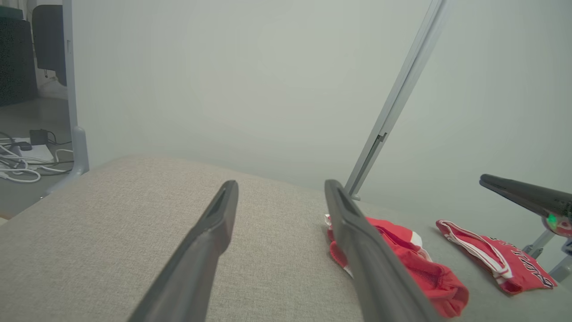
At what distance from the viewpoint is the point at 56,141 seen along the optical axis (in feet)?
3.513

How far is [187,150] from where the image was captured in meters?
0.744

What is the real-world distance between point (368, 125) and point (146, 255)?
693mm

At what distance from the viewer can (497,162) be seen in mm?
817

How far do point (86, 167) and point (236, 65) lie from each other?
665 mm

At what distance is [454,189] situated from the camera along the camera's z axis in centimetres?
86.7

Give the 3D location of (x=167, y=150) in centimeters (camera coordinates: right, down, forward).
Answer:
(-39.5, -2.3, 73.9)

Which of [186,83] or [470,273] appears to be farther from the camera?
[186,83]

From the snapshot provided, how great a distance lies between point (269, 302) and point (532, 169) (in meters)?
1.179

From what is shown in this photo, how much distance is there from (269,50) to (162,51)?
0.297 metres

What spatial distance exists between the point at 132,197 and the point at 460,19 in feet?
3.031

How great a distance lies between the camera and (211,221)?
8.2 centimetres

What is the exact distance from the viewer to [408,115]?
2.411ft

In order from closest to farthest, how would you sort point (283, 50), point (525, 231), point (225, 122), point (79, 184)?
1. point (79, 184)
2. point (283, 50)
3. point (225, 122)
4. point (525, 231)

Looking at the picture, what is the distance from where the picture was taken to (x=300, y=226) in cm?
36.9

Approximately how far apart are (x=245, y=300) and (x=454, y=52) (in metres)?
0.848

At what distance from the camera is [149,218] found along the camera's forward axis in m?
0.302

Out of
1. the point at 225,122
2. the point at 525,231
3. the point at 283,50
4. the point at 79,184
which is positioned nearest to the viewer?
the point at 79,184

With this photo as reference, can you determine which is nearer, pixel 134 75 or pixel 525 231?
pixel 134 75

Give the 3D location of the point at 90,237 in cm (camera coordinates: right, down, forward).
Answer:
(-23.0, 9.4, 25.4)

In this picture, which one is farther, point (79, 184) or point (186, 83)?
point (186, 83)

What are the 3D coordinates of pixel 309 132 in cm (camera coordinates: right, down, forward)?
(8.1, -8.4, 73.8)

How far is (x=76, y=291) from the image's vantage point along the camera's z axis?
7.72 inches
